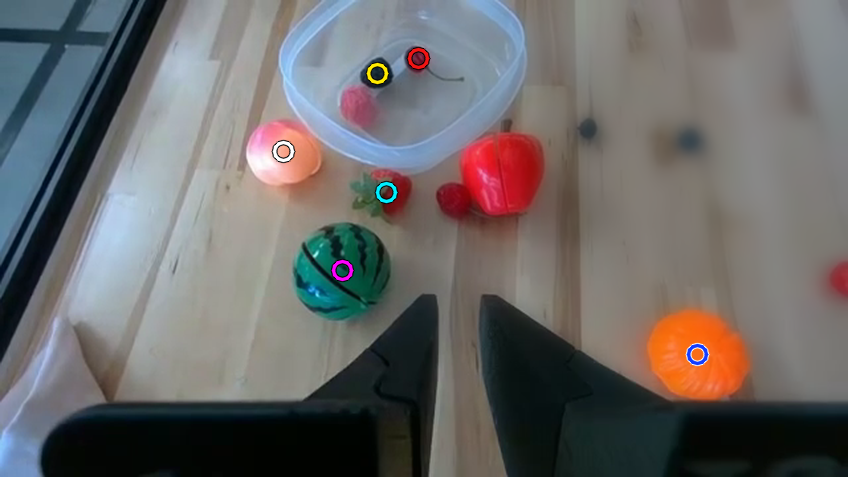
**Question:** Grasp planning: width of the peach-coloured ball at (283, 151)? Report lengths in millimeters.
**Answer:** Around 55 mm

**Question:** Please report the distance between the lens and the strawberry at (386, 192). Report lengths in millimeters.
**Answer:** Around 305 mm

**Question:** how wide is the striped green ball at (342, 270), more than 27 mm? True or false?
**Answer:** True

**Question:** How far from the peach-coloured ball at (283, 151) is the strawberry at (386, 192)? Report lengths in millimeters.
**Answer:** Around 81 mm

